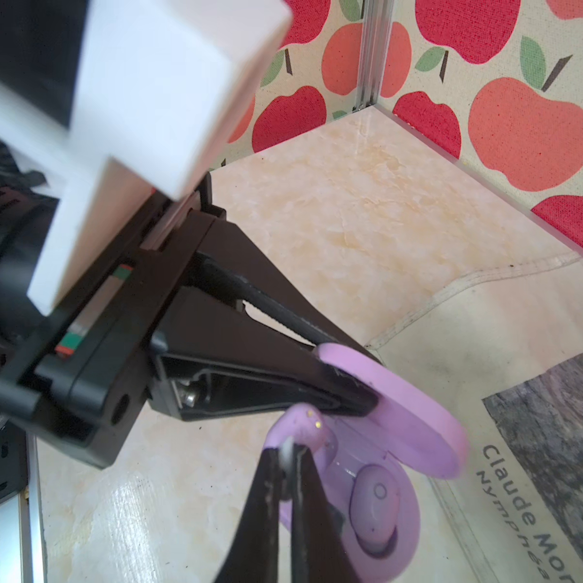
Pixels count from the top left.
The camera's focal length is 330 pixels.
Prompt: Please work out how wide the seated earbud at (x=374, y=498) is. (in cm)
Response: approximately 1.6 centimeters

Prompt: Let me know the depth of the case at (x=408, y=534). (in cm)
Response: approximately 10.5 centimeters

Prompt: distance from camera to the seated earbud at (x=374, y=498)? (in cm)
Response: approximately 10.6 centimeters

